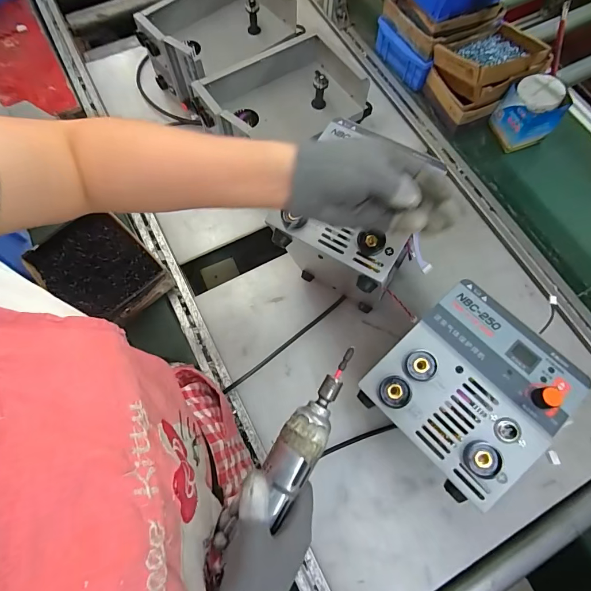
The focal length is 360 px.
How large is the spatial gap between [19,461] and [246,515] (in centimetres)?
16.4

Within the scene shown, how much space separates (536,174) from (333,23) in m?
0.616

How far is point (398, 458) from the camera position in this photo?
585mm

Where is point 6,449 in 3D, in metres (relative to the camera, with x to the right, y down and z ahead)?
(-0.140, 0.075, 0.174)

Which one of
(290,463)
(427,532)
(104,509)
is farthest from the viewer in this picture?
(427,532)

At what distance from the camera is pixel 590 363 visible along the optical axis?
64.7cm

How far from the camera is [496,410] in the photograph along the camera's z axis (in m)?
0.336

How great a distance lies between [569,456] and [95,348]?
2.355 feet

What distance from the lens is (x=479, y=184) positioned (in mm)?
765

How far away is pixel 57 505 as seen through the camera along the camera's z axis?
0.599 ft

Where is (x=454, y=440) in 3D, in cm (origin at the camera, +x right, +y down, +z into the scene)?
(14.9, 13.6, 33.9)

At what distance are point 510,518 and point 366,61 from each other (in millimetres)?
990

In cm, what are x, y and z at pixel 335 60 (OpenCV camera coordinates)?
(8.0, -47.1, 72.2)

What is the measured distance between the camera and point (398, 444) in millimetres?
588

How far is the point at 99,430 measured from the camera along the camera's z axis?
8.48 inches

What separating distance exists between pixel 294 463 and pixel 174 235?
0.533 m

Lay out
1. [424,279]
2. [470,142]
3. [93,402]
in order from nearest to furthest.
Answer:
[93,402], [424,279], [470,142]

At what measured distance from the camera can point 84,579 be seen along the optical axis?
6.96 inches

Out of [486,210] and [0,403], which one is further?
[486,210]

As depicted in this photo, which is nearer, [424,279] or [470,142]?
[424,279]

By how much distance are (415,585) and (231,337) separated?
0.478 metres

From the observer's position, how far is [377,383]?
0.360m

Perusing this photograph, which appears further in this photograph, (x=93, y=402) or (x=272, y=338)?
(x=272, y=338)
